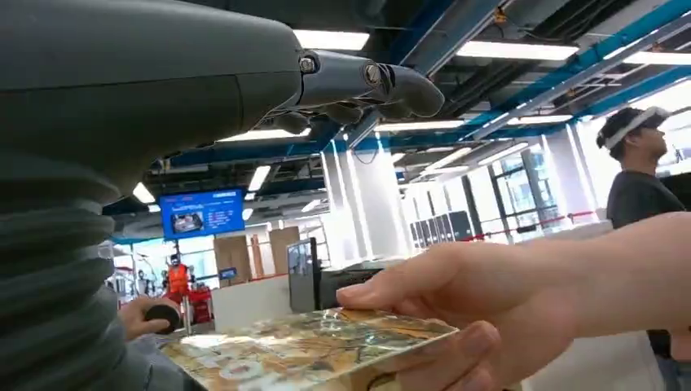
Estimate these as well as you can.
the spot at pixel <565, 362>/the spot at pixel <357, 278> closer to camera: The spot at pixel <565, 362>
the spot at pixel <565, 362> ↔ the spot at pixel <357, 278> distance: 42.2 cm
